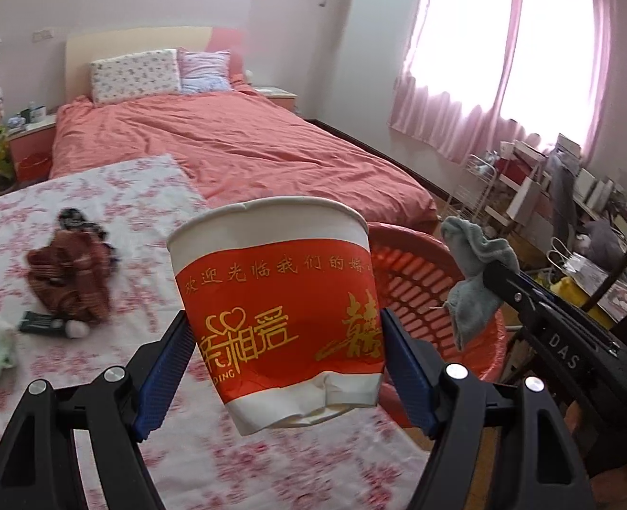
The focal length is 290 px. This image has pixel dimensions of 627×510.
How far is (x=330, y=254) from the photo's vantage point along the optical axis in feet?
0.334

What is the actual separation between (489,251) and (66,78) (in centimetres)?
244.3

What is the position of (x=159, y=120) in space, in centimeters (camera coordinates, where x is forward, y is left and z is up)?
(128.5, 80.2, 70.5)

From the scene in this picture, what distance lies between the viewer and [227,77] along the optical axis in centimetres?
200.6

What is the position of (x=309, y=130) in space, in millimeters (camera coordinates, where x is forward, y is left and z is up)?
(1540, 15, 691)

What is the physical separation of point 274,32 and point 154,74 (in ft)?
4.235

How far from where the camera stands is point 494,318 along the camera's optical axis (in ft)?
1.094

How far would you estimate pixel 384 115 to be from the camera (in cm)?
256.2

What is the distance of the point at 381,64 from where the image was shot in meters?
2.364

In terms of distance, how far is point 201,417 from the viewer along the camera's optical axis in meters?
0.172

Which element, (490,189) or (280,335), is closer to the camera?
(280,335)

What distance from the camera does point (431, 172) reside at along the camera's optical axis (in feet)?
7.949

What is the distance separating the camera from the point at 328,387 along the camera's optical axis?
0.283 feet

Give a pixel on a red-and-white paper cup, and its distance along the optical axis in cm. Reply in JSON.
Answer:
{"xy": [276, 304], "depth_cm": 9.2}

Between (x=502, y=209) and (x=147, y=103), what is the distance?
97.69 inches

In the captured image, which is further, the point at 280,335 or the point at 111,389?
the point at 280,335

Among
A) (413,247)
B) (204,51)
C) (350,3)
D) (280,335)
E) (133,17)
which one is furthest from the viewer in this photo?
(350,3)

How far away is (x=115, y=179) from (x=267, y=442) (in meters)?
0.411
